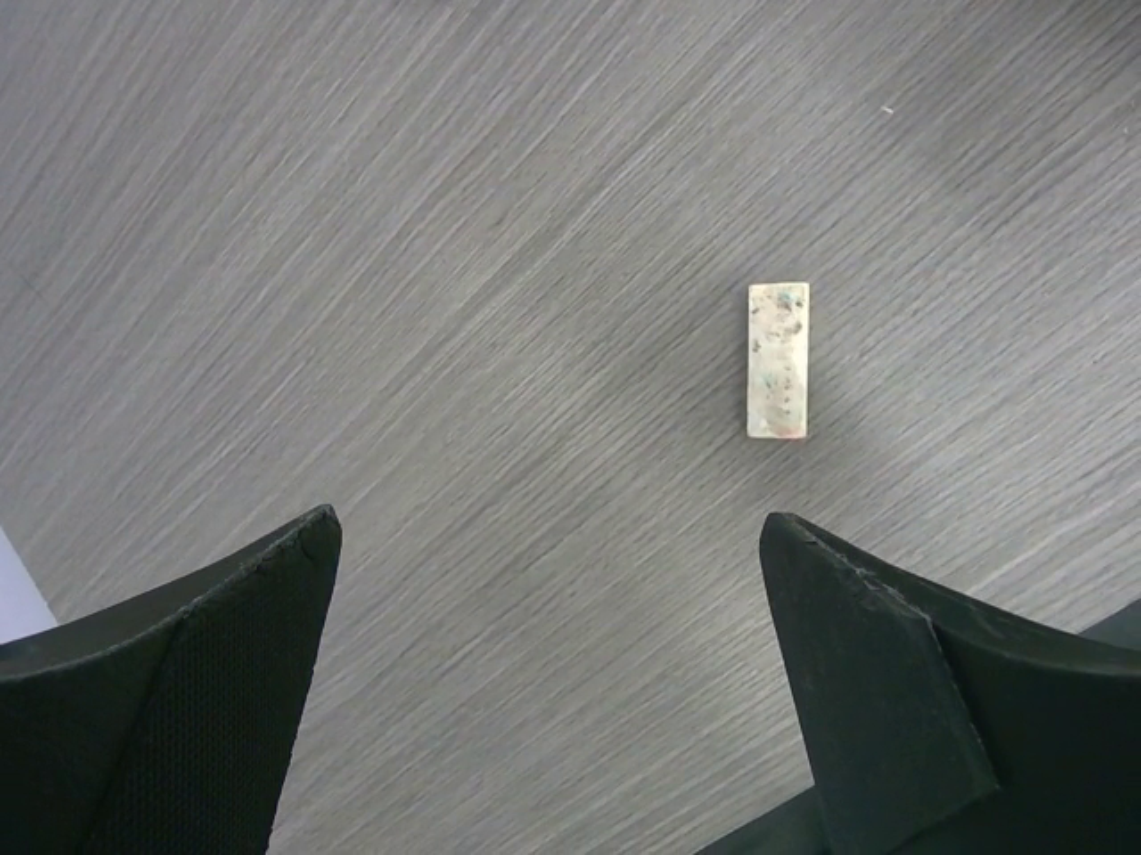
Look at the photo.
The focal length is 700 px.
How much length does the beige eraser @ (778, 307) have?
2.1 inches

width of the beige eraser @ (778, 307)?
0.8 inches

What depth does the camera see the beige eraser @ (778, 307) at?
9.5 inches

